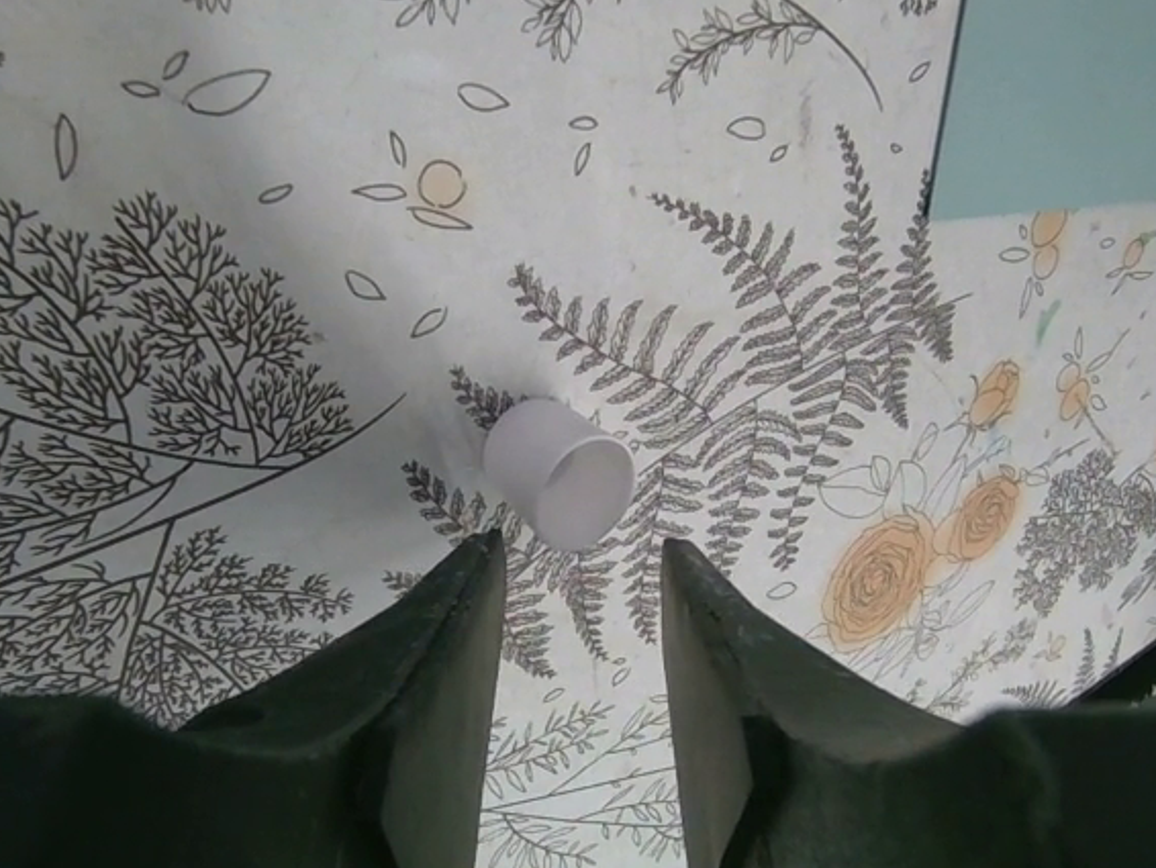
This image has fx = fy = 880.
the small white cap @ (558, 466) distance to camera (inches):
5.7
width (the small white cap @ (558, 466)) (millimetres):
27
